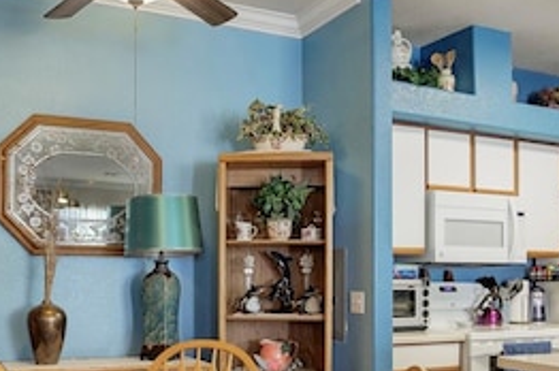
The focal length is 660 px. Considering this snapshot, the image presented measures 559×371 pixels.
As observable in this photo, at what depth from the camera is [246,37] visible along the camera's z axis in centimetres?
377

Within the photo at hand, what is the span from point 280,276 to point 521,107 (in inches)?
73.6

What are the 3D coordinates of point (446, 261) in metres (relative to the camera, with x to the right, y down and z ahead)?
(0.97, 0.46, 3.94)

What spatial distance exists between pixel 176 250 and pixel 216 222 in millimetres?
488

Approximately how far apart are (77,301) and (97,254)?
251 millimetres

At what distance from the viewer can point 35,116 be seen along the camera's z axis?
3.16 metres

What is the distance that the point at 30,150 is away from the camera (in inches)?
123

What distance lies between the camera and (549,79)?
16.3 ft

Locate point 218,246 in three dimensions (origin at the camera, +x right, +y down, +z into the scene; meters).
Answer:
(-0.31, 0.31, 3.30)

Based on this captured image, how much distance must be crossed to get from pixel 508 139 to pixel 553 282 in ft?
3.38

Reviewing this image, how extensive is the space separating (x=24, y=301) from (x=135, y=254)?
0.58 m

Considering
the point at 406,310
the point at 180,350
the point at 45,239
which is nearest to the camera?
the point at 180,350

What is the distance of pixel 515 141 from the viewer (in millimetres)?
4403

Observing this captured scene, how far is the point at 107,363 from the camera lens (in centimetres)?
290

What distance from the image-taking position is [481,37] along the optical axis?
13.5 ft

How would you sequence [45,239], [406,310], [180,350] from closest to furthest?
1. [180,350]
2. [45,239]
3. [406,310]

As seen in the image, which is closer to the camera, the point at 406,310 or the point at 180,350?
the point at 180,350

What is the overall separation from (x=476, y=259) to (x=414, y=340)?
0.82 metres

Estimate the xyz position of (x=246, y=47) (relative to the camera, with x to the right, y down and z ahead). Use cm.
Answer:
(-19, -73, 376)

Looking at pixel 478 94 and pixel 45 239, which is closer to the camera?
pixel 45 239

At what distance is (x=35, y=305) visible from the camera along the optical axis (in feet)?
9.97

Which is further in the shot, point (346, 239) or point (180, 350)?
point (346, 239)

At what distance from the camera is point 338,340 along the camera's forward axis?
3447 mm
